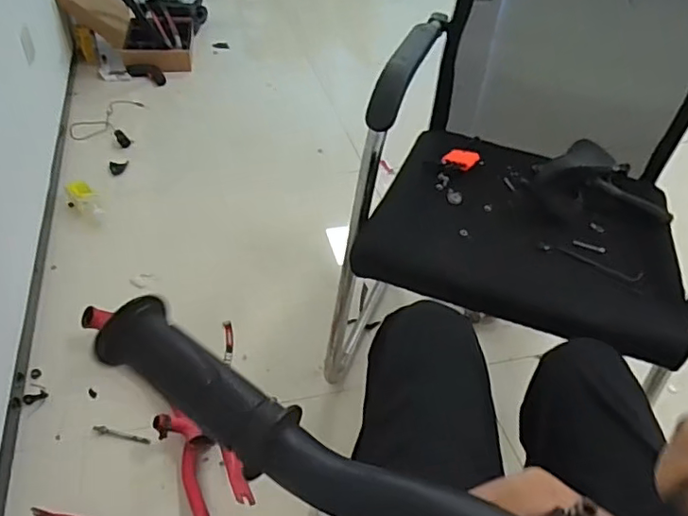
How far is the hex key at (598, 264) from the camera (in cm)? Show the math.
Edge pixels: (556, 248), (642, 277)
Physical size ~ 13.6 cm
Apparent size = sqrt((642 - 556)**2 + (277 - 248)**2) = 91 px
Focal length ~ 570 px
Depth = focal length * physical size / apparent size = 570 * 13.6 / 91 = 85.2 cm
